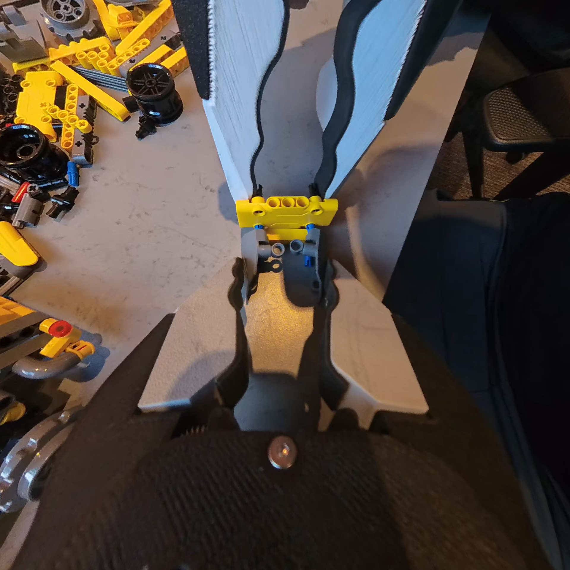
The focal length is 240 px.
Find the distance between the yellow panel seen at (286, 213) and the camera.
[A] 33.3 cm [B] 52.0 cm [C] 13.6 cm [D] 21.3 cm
[C]
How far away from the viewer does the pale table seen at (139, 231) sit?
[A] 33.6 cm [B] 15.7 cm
[B]
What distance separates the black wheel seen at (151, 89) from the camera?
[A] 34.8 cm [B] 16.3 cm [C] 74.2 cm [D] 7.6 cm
[B]
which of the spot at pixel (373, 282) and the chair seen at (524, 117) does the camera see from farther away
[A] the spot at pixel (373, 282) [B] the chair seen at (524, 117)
[B]
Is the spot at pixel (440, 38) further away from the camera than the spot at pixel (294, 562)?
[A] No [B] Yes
[B]
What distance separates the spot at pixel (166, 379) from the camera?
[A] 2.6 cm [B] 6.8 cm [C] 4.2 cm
[B]
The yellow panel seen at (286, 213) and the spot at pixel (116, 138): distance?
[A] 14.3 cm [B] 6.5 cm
[A]
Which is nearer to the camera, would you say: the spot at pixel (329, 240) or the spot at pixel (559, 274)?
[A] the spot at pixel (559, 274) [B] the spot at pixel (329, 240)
[B]
